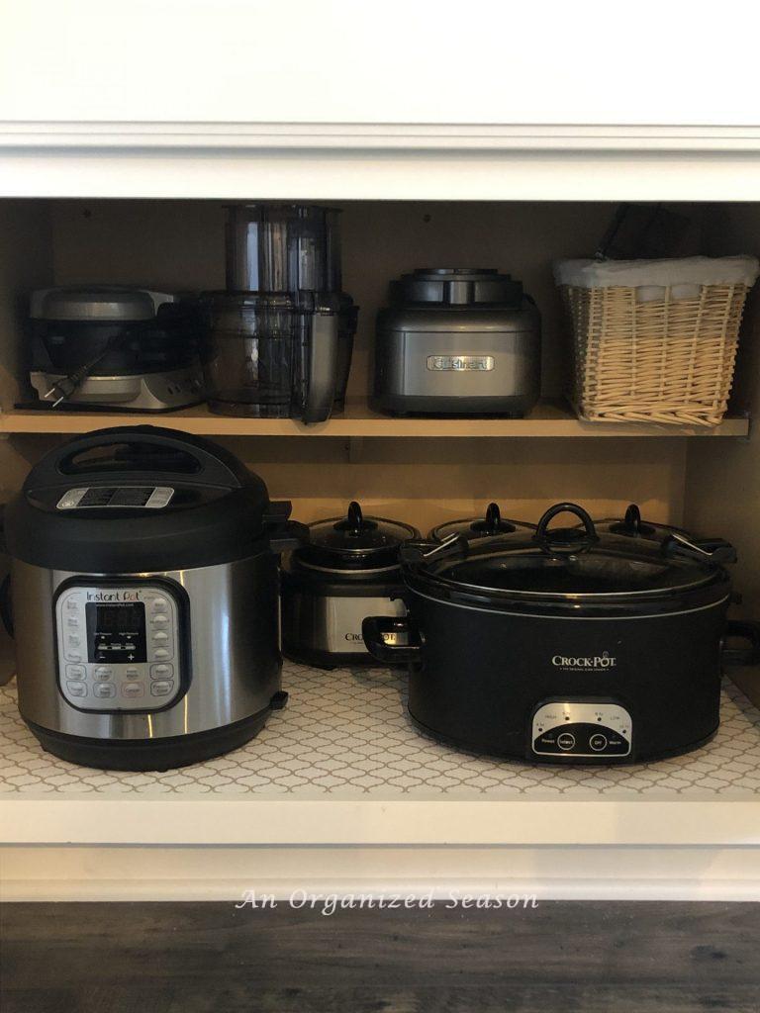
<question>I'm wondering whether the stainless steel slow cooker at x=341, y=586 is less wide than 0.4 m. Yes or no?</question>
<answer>yes</answer>
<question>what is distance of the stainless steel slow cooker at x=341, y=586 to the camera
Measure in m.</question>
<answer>approx. 2.00 m</answer>
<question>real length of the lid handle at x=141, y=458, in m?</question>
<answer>approx. 0.23 m</answer>
